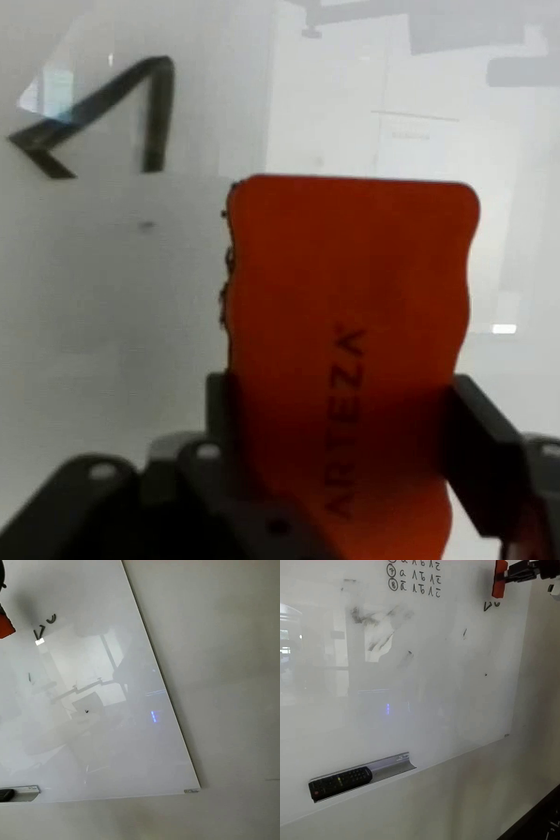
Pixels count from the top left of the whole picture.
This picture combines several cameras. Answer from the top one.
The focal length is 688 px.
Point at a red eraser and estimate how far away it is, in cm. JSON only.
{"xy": [350, 273], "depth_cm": 14.8}
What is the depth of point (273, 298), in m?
0.149
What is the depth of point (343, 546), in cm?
16.3
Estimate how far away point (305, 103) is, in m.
0.229
